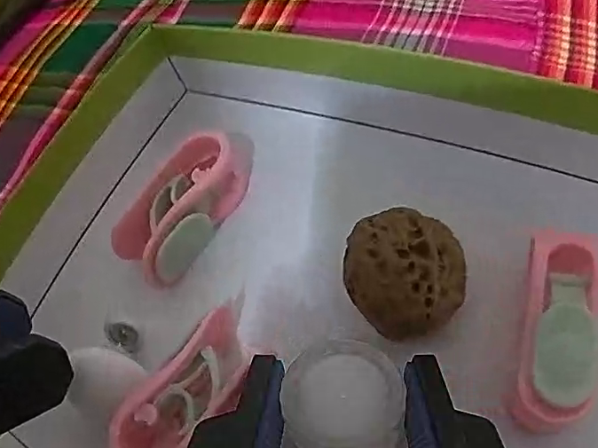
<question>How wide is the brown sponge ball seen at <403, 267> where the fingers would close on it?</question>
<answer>Something like 2.8 cm.</answer>
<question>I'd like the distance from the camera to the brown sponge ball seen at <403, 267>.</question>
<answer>Roughly 12.0 cm from the viewpoint.</answer>
